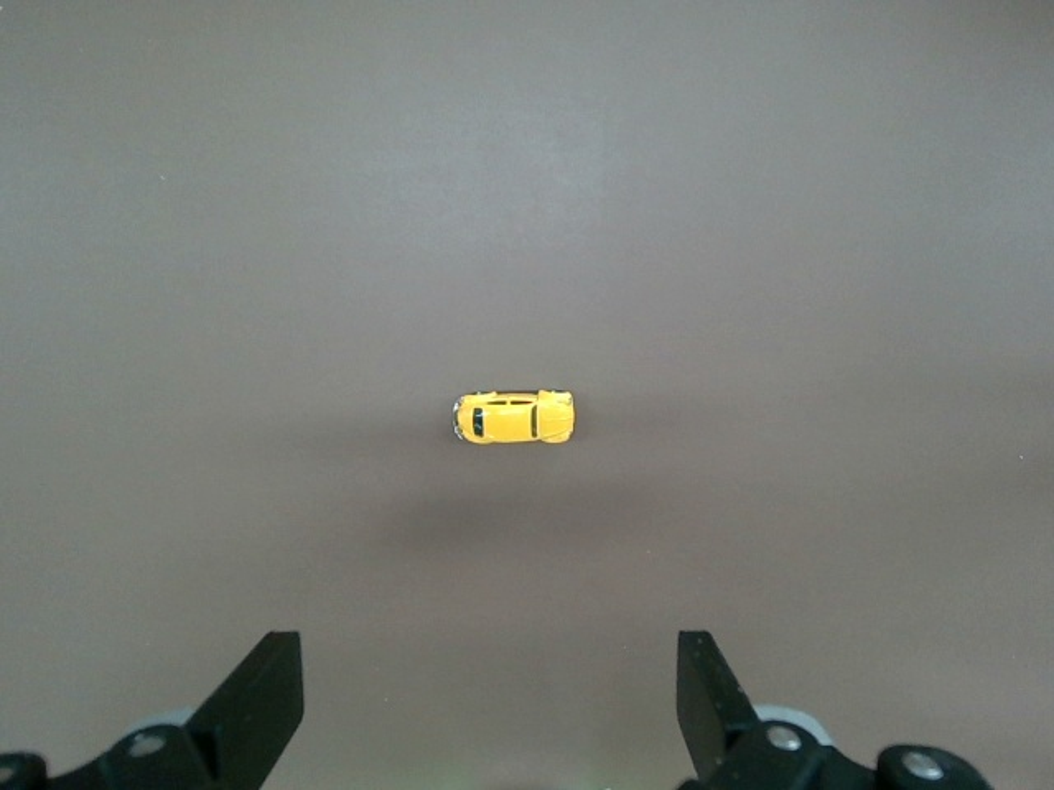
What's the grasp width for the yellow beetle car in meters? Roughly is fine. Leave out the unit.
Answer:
0.04
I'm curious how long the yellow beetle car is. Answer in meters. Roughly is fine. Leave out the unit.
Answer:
0.11
